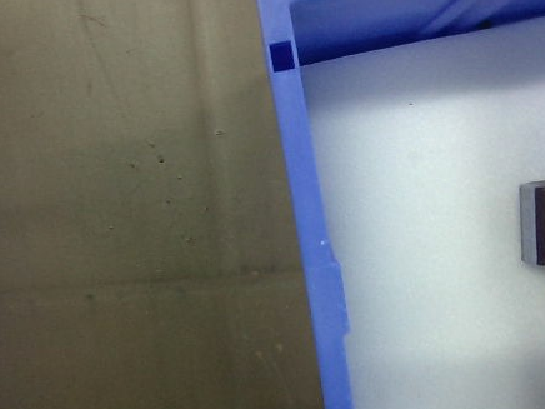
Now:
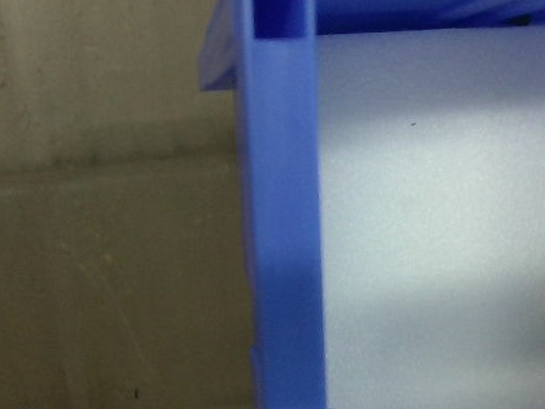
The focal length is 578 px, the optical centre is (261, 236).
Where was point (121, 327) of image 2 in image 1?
[287, 405]
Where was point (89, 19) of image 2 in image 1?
[276, 159]
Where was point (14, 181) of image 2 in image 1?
[210, 284]
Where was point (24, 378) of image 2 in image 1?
out of view
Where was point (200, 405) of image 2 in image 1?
out of view
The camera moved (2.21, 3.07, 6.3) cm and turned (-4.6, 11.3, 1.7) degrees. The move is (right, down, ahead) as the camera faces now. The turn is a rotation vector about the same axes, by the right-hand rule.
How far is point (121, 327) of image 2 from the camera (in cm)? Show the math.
In image 1: (287, 405)
Lens distortion: small
Without the rotation = (287, 405) rotated by (4.6, -11.3, -1.7) degrees = (177, 358)
Parallax in x = 177 − 121 = 56 px
Pixels from centre = 177 − 261 = -84 px
Depth = (focal length × move right − pixels from centre × move ahead) ÷ parallax = (578 × 2.21 − (-84) × 6.3) ÷ 56 = (1277.38 − (-529.2)) ÷ 56 = 1806.58 ÷ 56 = 32.3 cm
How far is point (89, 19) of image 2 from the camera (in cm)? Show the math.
In image 1: (276, 159)
Lens distortion: small
Without the rotation = (276, 159) rotated by (4.6, -11.3, -1.7) degrees = (157, 111)
Parallax in y = 111 − 19 = 92 px
Pixels from centre = 111 − 236 = -125 px
Depth = (focal length × move down − pixels from centre × move ahead) ÷ parallax = (578 × 3.07 − (-125) × 6.3) ÷ 92 = (1774.46 − (-787.5)) ÷ 92 = 2561.96 ÷ 92 = 27.8 cm
